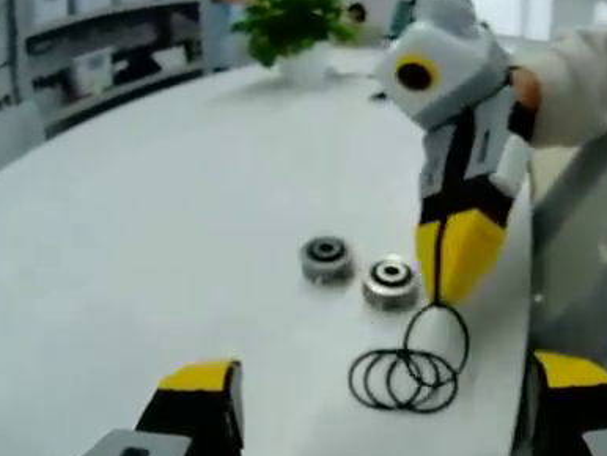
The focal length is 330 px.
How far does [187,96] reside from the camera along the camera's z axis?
0.933 metres

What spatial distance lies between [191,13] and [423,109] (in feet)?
9.876

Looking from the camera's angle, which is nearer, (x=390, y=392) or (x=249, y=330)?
(x=390, y=392)

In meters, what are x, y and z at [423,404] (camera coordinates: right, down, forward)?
(0.063, 0.103, 0.164)

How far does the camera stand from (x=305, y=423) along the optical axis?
0.165 m

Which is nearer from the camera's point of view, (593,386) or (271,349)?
(593,386)

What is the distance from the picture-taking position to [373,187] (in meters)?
0.373

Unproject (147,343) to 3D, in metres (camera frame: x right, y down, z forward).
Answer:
(-0.119, 0.084, 0.219)

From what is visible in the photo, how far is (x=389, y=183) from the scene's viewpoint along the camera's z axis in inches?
14.90

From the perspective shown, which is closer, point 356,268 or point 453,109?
point 453,109

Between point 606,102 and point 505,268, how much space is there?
171 millimetres

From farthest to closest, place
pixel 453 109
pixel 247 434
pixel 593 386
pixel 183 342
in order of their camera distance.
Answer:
pixel 183 342, pixel 453 109, pixel 247 434, pixel 593 386

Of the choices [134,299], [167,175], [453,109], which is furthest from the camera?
[167,175]

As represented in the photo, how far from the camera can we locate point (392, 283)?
0.730 feet

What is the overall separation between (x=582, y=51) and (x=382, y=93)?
0.587 metres

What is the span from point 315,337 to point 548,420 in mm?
164

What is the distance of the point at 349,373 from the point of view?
0.620ft

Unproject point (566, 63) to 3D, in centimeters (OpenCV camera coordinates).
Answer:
(19.5, -12.7, 17.3)

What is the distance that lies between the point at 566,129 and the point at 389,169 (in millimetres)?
236

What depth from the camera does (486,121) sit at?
6.51 inches

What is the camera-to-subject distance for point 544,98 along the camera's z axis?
180 mm

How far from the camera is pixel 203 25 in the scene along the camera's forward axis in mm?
2085

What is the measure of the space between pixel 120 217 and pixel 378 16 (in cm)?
476.5
